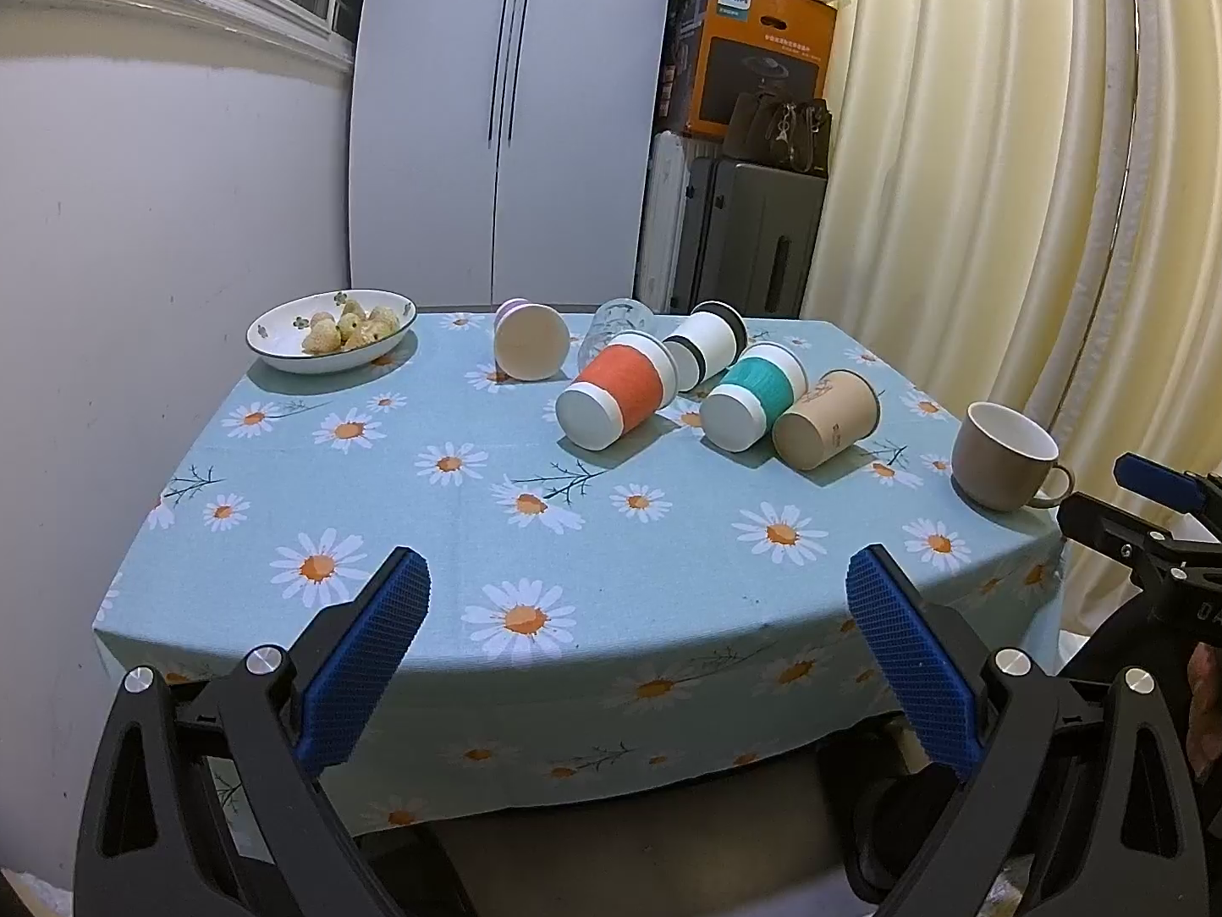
Should a centred tool travel towards or away from the right side of the frame to grab the beige mug seen at column 1008, row 455?
Answer: Towards.
If columns are counted from the image's right edge, is the orange-sleeved cup seen at column 619, row 400's column number minus the beige mug seen at column 1008, row 455's positive or negative?
Answer: Positive.
If this photo were printed and then turned round through a half circle, which side would the tan paper cup seen at column 826, row 419 be on, left or right?
Answer: Left.
If x increases rightward in the image, is the image x of the pink cup seen at column 531, row 339 minus the image x of the teal-sleeved cup seen at column 754, row 396 positive or negative?
Answer: Negative.
